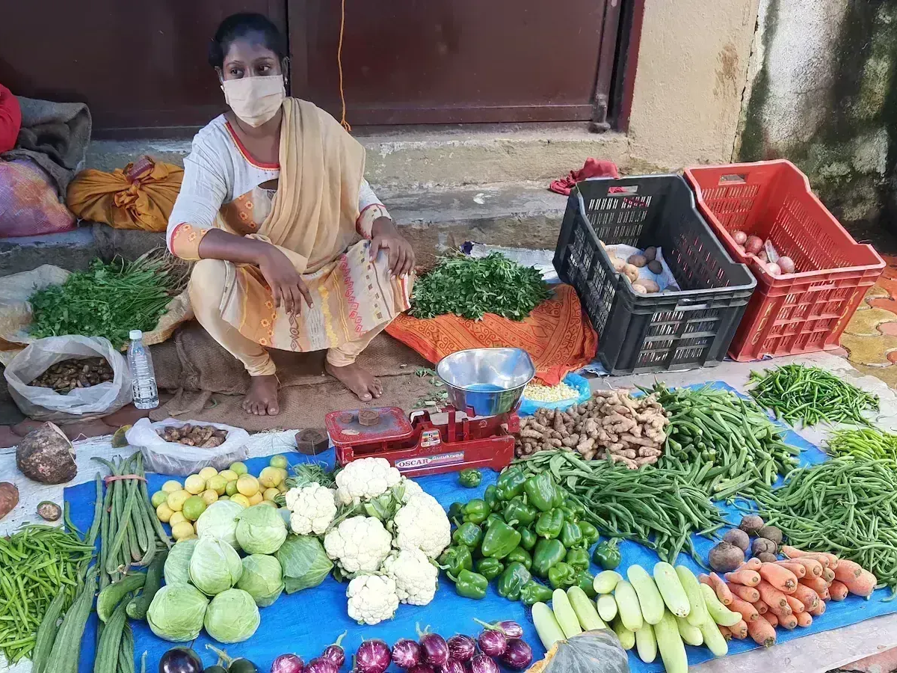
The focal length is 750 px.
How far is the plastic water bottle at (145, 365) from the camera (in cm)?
362.9
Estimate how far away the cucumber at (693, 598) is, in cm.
253.1
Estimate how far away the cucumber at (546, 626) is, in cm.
249.2
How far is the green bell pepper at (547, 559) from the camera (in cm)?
270.9
